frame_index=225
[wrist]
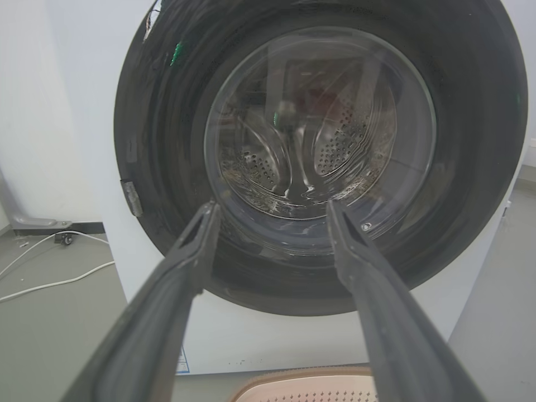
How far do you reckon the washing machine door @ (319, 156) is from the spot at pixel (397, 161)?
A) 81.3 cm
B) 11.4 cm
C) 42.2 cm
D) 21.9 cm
B) 11.4 cm
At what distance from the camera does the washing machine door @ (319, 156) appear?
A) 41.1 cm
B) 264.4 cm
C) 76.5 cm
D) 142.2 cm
A) 41.1 cm
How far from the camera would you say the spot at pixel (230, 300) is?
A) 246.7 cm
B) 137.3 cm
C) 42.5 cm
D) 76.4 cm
C) 42.5 cm
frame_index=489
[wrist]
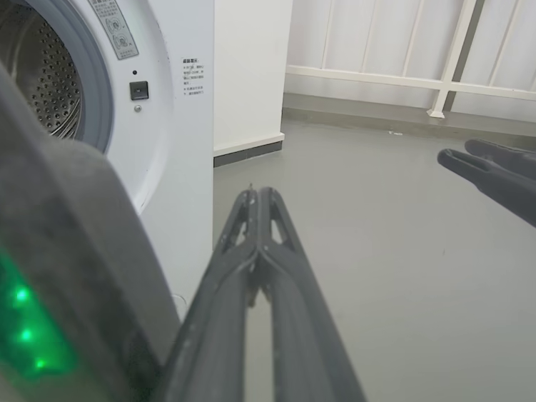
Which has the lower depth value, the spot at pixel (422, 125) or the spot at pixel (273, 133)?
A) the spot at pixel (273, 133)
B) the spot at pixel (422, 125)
A) the spot at pixel (273, 133)
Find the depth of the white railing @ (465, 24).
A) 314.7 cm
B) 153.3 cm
B) 153.3 cm
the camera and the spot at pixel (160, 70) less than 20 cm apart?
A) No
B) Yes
A) No
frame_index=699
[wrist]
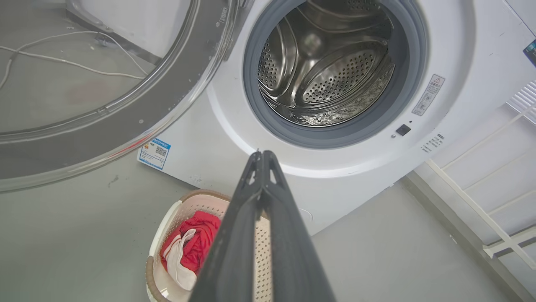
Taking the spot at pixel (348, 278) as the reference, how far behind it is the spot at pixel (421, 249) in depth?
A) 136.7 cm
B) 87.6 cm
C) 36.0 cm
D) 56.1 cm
C) 36.0 cm
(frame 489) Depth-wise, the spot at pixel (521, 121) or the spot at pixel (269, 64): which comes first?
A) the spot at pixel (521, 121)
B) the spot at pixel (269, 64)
B) the spot at pixel (269, 64)
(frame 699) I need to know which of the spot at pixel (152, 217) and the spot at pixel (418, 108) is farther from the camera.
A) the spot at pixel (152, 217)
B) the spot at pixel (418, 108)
A) the spot at pixel (152, 217)
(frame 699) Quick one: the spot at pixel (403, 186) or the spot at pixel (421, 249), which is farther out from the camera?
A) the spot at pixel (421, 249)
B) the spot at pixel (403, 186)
B) the spot at pixel (403, 186)
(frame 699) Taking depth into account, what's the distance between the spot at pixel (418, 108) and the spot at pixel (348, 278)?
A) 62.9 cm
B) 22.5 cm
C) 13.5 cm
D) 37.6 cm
A) 62.9 cm
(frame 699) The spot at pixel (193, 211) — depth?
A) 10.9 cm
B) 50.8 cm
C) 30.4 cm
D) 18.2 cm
B) 50.8 cm
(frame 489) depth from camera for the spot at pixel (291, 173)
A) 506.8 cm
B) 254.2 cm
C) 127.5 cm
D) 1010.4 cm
C) 127.5 cm
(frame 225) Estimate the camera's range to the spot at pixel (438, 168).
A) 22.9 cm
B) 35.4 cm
B) 35.4 cm
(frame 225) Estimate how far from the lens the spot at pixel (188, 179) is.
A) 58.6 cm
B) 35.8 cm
B) 35.8 cm
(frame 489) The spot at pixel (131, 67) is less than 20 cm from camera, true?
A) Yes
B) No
B) No
